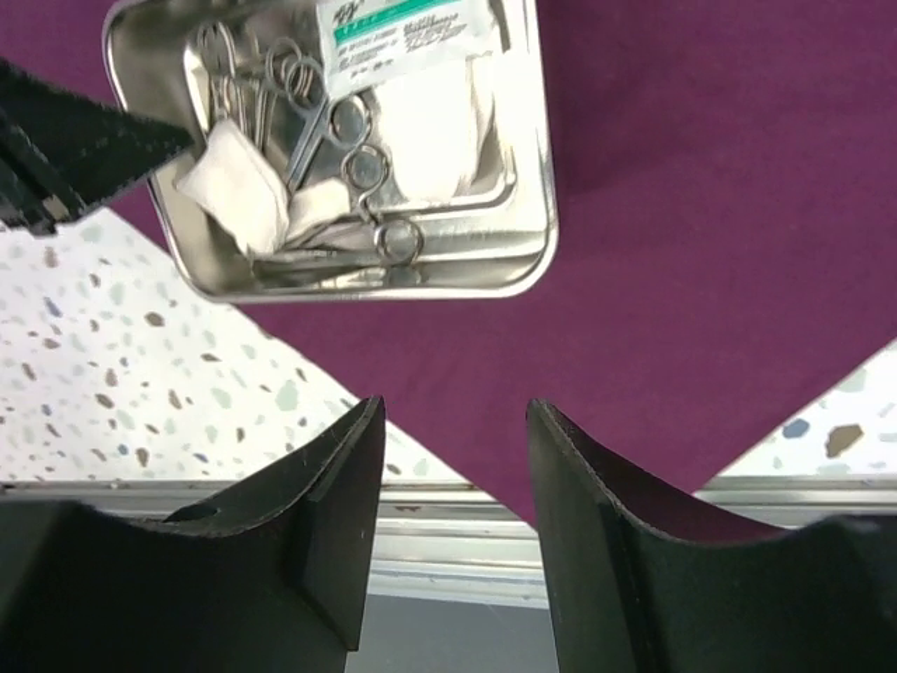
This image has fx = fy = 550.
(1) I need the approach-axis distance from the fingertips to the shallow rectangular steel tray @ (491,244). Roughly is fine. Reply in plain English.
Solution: About 14 centimetres along the axis.
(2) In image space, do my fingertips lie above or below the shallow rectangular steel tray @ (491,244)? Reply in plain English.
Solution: In the camera image, the fingertips are below the shallow rectangular steel tray @ (491,244).
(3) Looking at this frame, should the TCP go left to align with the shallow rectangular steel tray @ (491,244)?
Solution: no
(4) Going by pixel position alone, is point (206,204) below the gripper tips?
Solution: No.
